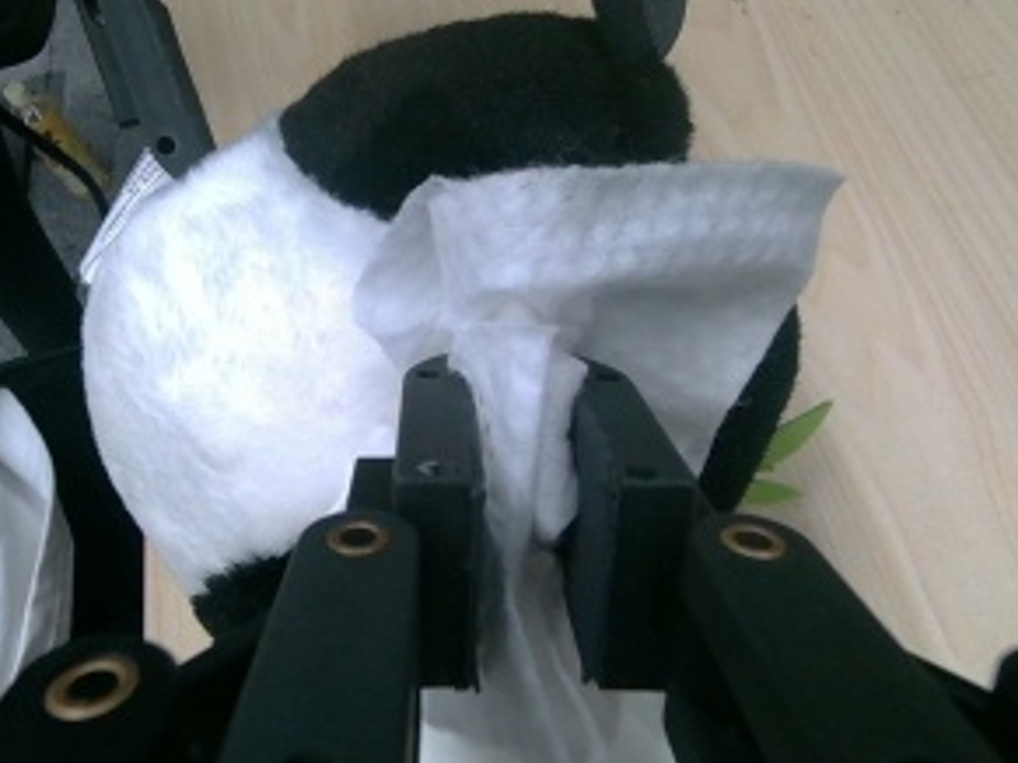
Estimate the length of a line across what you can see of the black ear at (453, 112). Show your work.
True span ≈ 7.5 cm
Edge pixels: (288, 145), (669, 71)
Span in pixels = √((669 - 288)² + (145 - 71)²) = 388 px
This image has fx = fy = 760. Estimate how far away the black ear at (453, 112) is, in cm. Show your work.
Depth = focal length · true span / span in pixels = 760 · 7.5 / 388 = 14.7 cm
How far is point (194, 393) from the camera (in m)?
0.13
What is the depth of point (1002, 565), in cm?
21.0
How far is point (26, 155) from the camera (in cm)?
124.0
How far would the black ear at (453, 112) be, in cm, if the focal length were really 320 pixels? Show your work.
Depth = focal length · true span / span in pixels = 320 · 7.5 / 388 = 6.2 cm
